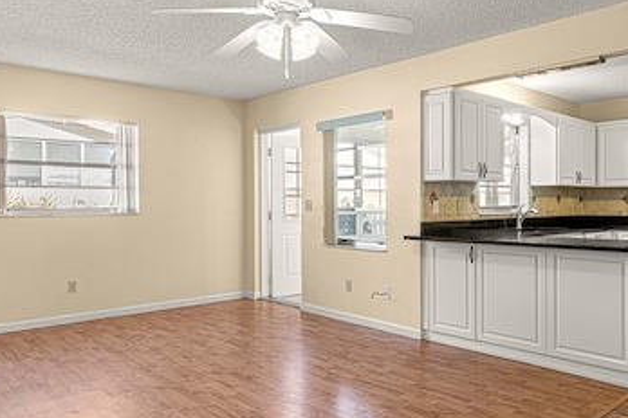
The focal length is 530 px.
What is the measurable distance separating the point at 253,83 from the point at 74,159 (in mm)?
2050

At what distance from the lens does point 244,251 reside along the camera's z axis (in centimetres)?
727

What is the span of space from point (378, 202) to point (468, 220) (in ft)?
3.75

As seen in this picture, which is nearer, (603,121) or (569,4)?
(569,4)

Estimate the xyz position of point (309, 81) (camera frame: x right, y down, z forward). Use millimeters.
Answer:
(-24, -1426, 5992)

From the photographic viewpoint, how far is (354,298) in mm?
5585

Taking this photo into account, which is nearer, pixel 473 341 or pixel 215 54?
pixel 215 54

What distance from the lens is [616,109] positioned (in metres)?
6.36

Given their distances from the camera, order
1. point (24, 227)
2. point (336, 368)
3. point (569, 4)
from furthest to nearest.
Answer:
point (24, 227)
point (336, 368)
point (569, 4)

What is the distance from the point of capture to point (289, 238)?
726cm

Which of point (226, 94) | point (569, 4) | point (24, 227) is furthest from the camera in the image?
point (226, 94)

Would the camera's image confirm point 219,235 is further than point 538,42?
Yes

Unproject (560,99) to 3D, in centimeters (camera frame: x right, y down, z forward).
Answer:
(306, -136, 625)

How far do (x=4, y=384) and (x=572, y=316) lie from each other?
13.1ft

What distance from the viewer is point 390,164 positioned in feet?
16.9

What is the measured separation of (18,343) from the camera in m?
5.17

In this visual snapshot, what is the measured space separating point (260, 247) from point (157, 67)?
8.58 ft

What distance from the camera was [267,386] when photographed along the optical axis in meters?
3.74

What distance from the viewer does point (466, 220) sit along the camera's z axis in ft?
17.1

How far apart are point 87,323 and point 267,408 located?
129 inches

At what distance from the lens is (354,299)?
5.59 meters

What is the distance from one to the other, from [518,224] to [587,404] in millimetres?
2335

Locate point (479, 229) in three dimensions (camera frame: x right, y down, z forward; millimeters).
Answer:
(1680, 207, 5227)
